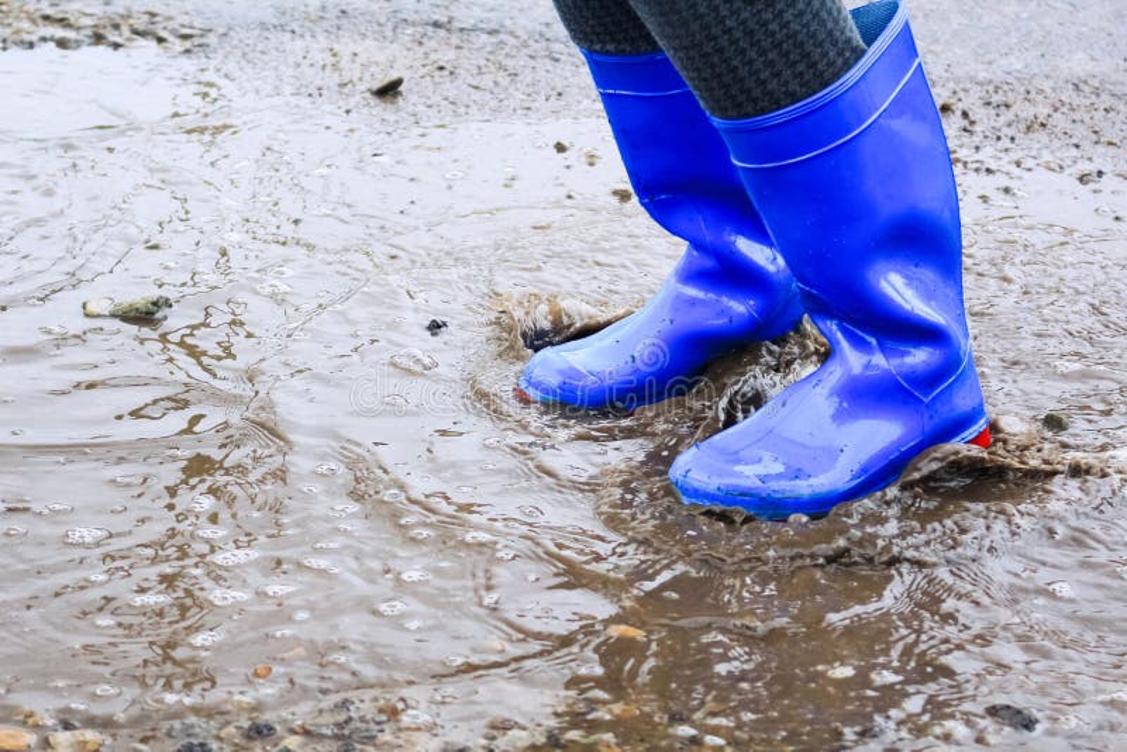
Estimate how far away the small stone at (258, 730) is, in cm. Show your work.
Edges: (244, 730), (277, 730)
Real span ≈ 2.3 cm
Span in pixels = 277 - 244 = 33 px
Focal length ≈ 3330 px
Distance from the camera = focal length × real span / span in pixels = 3330 × 2.3 / 33 = 232.1 cm
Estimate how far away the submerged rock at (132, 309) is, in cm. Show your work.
Edges: (82, 312), (172, 306)
Real span ≈ 7.9 cm
Span in pixels = √((172 - 82)² + (312 - 306)²) = 90 px
Distance from the camera = focal length × real span / span in pixels = 3330 × 7.9 / 90 = 292.3 cm
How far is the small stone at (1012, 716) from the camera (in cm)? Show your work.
Edges: (986, 708), (1037, 724)
Real span ≈ 3.8 cm
Span in pixels = √((1037 - 986)² + (724 - 708)²) = 53 px
Distance from the camera = focal length × real span / span in pixels = 3330 × 3.8 / 53 = 238.8 cm
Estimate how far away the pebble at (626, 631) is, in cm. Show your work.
Edges: (606, 630), (646, 633)
Real span ≈ 2.9 cm
Span in pixels = √((646 - 606)² + (633 - 630)²) = 40 px
Distance from the camera = focal length × real span / span in pixels = 3330 × 2.9 / 40 = 241.4 cm
